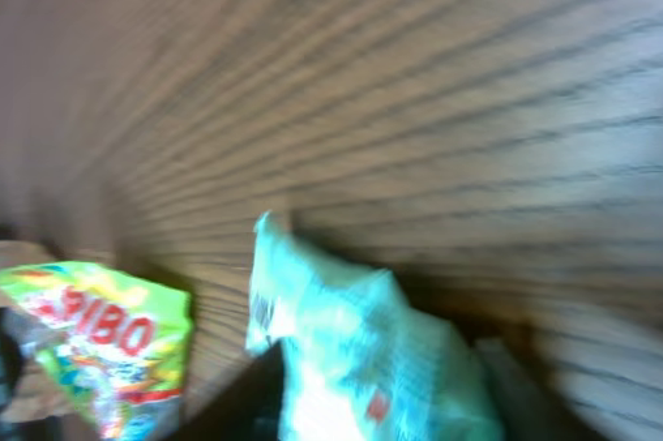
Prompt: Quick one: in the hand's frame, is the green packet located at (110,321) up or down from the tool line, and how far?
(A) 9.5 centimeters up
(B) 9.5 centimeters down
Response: (B) 9.5 centimeters down

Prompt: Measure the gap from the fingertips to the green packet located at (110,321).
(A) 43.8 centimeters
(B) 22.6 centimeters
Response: (B) 22.6 centimeters

